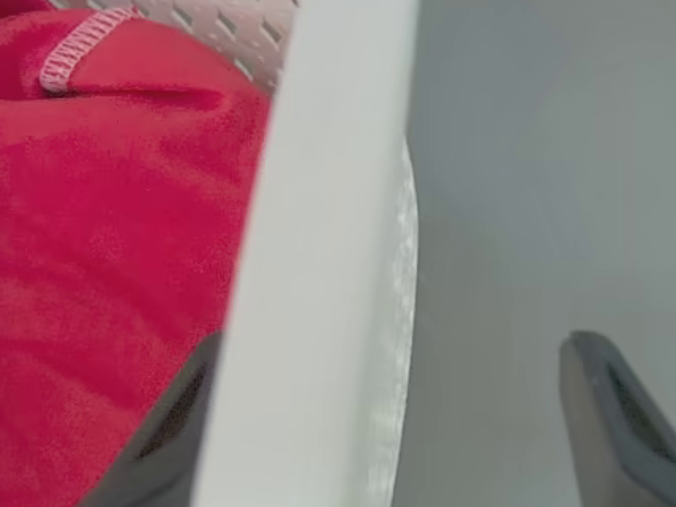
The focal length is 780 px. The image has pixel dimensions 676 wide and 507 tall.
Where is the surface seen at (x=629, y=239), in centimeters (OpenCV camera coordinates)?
(9.4, -0.5, 24.3)

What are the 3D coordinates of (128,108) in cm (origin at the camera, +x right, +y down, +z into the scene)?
(-4.3, -3.0, 16.4)

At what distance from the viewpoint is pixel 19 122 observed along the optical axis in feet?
0.542

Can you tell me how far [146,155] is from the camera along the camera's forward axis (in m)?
0.161

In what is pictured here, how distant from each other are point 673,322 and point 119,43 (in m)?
0.177

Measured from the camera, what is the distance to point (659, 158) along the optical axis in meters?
0.251

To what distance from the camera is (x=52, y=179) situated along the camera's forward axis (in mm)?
163

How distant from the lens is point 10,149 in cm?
16.5

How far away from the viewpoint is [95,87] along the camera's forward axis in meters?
0.168

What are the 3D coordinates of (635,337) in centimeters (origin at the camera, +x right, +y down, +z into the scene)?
(9.3, 2.6, 23.5)

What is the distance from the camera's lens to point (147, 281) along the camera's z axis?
15.5cm

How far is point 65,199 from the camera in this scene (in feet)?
0.531

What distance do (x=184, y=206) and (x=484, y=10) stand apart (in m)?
0.166

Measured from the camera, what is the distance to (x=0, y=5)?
186 mm
